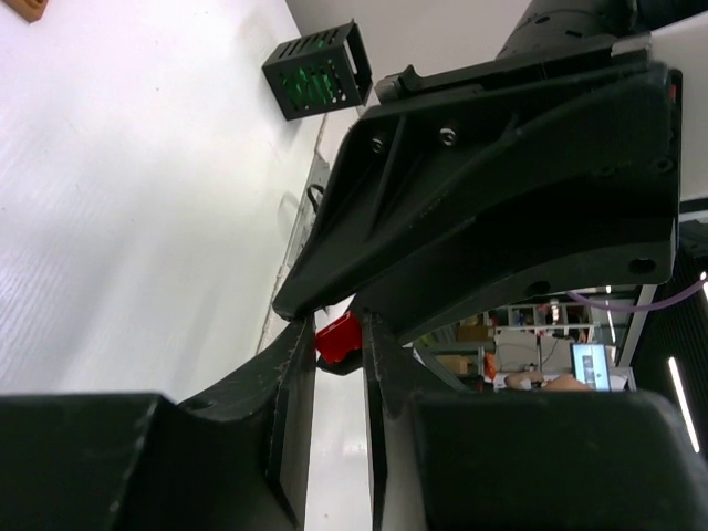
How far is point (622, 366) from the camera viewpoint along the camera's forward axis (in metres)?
4.02

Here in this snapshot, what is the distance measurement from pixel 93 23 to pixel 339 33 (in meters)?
0.28

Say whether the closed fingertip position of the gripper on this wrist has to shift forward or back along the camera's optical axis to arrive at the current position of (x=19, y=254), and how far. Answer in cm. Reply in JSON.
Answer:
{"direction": "forward", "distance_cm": 10.3}

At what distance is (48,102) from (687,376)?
427.4 cm

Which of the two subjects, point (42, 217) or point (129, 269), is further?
point (129, 269)

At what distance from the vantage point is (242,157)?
1.549 ft

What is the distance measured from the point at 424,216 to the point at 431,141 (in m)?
0.04

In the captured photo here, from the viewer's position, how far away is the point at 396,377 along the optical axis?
0.09 metres

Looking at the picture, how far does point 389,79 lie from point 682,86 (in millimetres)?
93

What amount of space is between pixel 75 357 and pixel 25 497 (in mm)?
301

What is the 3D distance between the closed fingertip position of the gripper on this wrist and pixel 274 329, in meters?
0.37

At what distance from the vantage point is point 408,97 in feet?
0.53

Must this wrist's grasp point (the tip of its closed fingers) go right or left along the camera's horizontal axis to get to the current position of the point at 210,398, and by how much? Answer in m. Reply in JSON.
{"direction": "left", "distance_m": 0.019}

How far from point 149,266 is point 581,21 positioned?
321mm

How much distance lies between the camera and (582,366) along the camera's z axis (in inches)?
120.58

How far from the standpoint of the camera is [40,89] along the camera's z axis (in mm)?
271

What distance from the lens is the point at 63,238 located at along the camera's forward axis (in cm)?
27.8

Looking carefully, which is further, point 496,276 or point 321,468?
point 321,468

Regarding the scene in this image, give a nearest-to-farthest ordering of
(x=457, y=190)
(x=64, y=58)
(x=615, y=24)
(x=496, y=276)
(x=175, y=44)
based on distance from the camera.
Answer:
(x=457, y=190), (x=496, y=276), (x=615, y=24), (x=64, y=58), (x=175, y=44)

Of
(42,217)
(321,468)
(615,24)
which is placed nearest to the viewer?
(615,24)

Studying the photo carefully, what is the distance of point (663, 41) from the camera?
0.12m

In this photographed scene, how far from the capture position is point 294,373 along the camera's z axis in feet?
0.30

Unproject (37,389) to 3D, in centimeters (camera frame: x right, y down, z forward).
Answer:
(-19.1, 7.4, 25.5)

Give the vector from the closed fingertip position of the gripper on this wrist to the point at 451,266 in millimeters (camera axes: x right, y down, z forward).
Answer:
(41, -18, 9)

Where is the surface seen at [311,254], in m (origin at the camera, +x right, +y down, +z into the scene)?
(-0.016, -0.004, 0.149)

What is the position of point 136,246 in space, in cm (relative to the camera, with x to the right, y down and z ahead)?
(-17.0, -1.5, 33.1)

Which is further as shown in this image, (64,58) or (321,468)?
(321,468)
